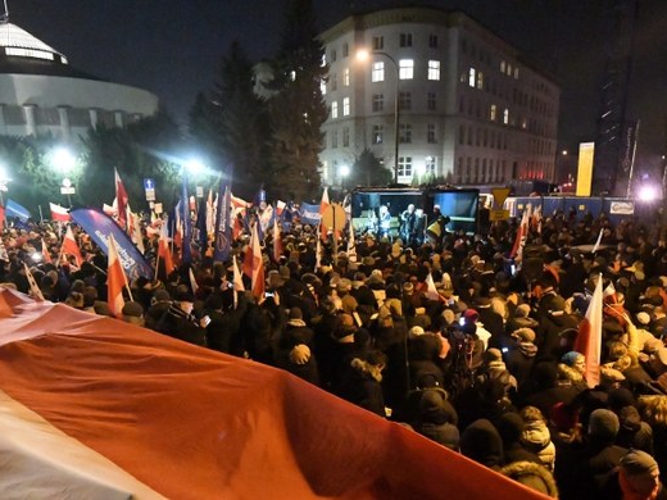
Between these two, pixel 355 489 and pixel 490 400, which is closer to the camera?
pixel 355 489

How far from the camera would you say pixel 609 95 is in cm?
2675

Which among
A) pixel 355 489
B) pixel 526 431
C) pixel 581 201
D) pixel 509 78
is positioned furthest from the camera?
pixel 509 78

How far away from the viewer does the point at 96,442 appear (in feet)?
9.48

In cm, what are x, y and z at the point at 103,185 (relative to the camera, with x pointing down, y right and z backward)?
(-490, -1742, -3785)

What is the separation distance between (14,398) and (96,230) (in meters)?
4.77

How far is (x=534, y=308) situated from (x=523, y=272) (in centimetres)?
159

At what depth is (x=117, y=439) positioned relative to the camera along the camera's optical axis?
2.94m

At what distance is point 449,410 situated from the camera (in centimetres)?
364

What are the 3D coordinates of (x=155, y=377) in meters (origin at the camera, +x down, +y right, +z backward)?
(0.89, -1.24, -3.48)

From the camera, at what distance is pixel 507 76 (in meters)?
70.1

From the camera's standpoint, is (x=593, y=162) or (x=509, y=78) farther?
(x=509, y=78)

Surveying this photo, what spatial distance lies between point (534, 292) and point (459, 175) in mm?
54703

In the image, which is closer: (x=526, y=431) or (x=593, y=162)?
(x=526, y=431)

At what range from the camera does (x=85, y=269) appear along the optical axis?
9762mm

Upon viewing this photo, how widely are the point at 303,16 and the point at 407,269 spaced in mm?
36618

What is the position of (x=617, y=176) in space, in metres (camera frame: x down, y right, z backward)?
(-4.10, 15.84, -27.22)

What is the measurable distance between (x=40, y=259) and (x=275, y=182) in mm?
27360

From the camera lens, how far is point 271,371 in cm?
340

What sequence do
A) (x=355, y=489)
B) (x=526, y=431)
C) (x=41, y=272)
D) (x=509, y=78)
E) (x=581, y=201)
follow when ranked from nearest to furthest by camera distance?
(x=355, y=489) → (x=526, y=431) → (x=41, y=272) → (x=581, y=201) → (x=509, y=78)

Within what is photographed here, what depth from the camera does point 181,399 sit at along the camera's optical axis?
128 inches

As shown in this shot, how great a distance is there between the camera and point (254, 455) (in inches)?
111

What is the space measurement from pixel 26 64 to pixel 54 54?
8.82m
